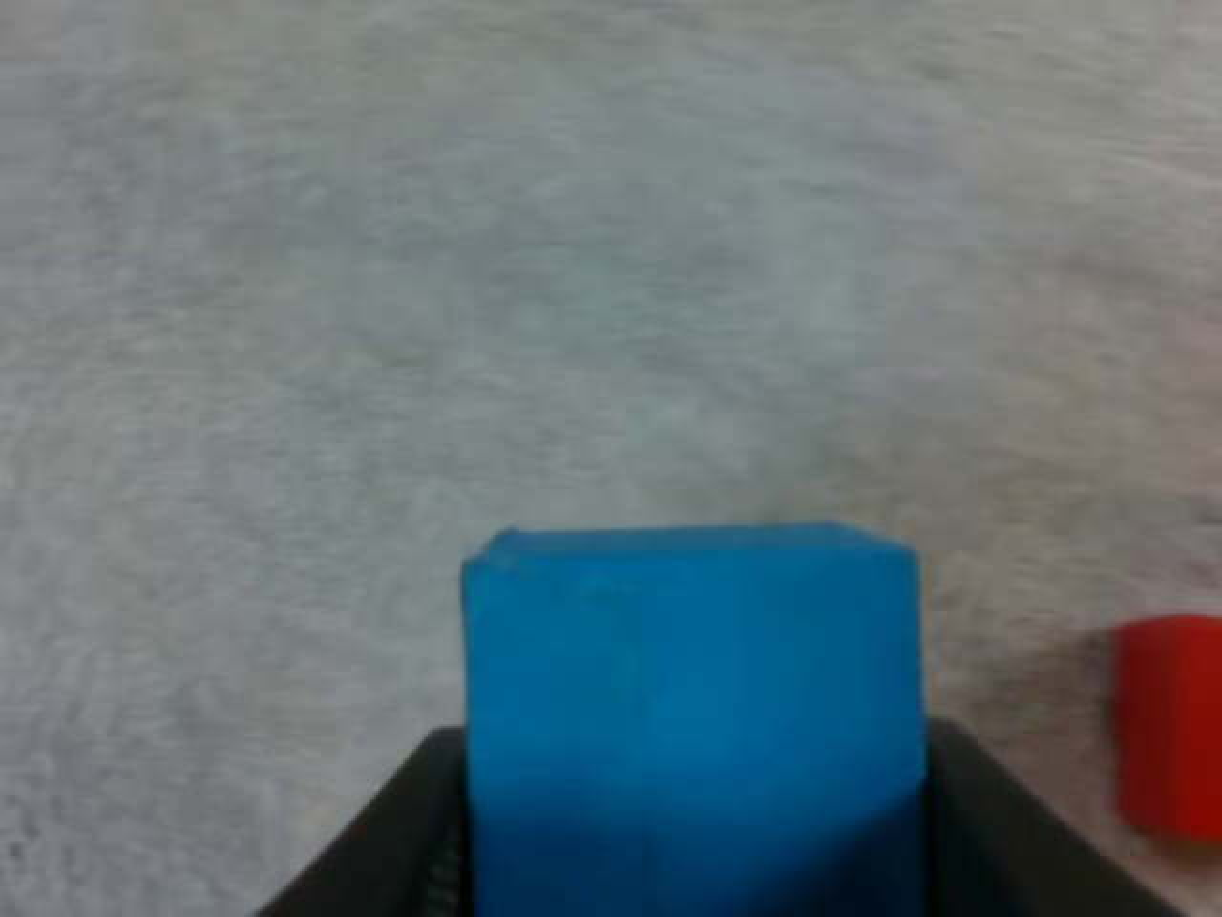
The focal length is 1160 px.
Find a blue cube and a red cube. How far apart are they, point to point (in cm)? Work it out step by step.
Blue cube: at (692, 709), depth ≈ 10.9 cm
Red cube: at (1169, 726), depth ≈ 22.0 cm
Difference across the image ≈ 9.9 cm
Depth difference = 22.0 − 10.9 = 11.1 cm
Total distance = √(difference across the image² + depth difference²) = √(9.9² + 11.1²) = 14.9 cm
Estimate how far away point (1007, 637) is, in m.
0.248
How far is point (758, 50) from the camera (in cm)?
27.8
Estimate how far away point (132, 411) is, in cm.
27.3
